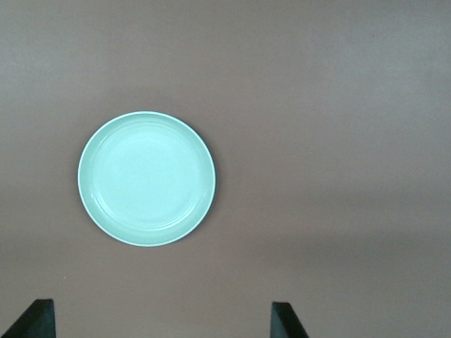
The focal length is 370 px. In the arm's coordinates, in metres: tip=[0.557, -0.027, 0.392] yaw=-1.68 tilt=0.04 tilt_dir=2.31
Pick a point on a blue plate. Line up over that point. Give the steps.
Blue plate: pixel (146, 172)
Where the gripper would land: (187, 177)
Error right in the image: about -0.061 m
Error up in the image: about 0.008 m
Image right, in the arm's axes = (cos(yaw), sin(yaw)) = (cos(-1.68), sin(-1.68)) = (-0.109, -0.994)
Image up, in the arm's axes = (-sin(yaw), cos(yaw)) = (0.994, -0.109)
Move = error right * image right + error up * image up = -0.061 * (-0.109, -0.994) + 0.008 * (0.994, -0.109) = (0.015, 0.060) m
Target = tip + move = (0.557, -0.027) + (0.015, 0.060) = (0.572, 0.033) m
Distance to move = sqrt(0.015^2 + 0.060^2) = 0.062 m
Lined up before the move (within 0.02 m)? 0.062 >= 0.02, so no
